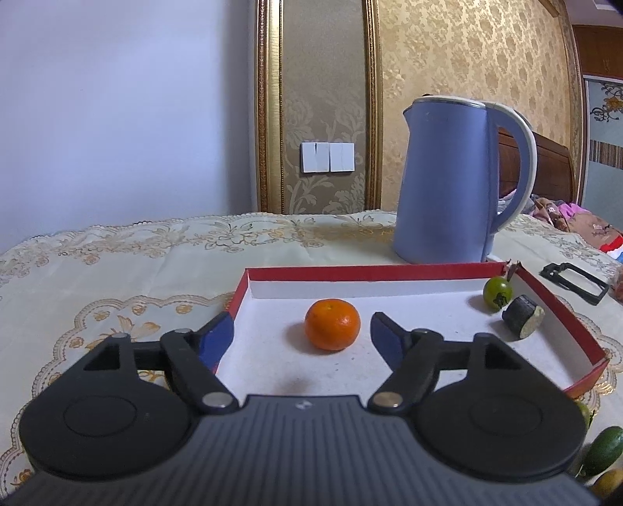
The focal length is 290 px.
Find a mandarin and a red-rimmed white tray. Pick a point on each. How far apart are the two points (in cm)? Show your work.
Mandarin: pixel (332, 324), depth ≈ 21.3 cm
Red-rimmed white tray: pixel (370, 271), depth ≈ 29.4 cm
Difference in the image plane ≈ 5.7 cm
Depth difference = 29.4 - 21.3 = 8.1 cm
Total distance = √(difference in the image plane² + depth difference²) = √(5.7² + 8.1²) = 9.9 cm
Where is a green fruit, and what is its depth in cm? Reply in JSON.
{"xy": [497, 289], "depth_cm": 25.0}
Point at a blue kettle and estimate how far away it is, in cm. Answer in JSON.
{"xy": [448, 187], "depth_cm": 32.6}
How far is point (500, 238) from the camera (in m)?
0.47
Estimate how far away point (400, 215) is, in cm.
40.6
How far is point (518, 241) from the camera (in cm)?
45.2
